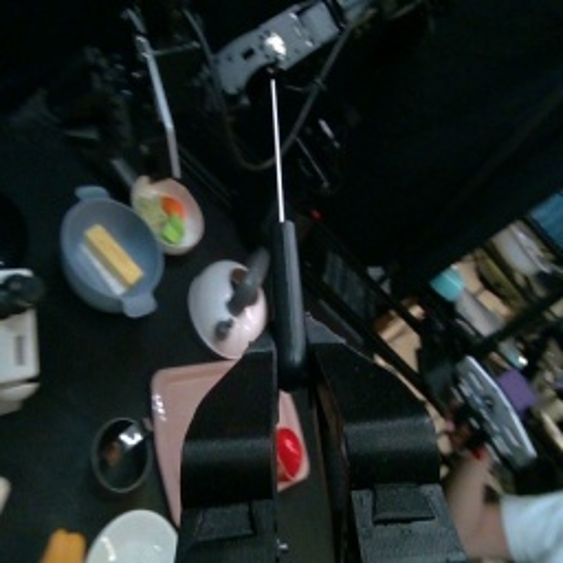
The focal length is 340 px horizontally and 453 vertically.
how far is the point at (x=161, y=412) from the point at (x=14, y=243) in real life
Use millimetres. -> The distance is about 232 mm.
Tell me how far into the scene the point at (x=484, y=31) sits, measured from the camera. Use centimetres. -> 64 cm from the camera.
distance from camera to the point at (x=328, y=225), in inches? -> 36 in.
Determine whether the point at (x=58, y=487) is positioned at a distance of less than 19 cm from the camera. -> No.
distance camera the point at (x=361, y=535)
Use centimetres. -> The depth is 7 cm.
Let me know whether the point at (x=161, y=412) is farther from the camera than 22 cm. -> Yes.
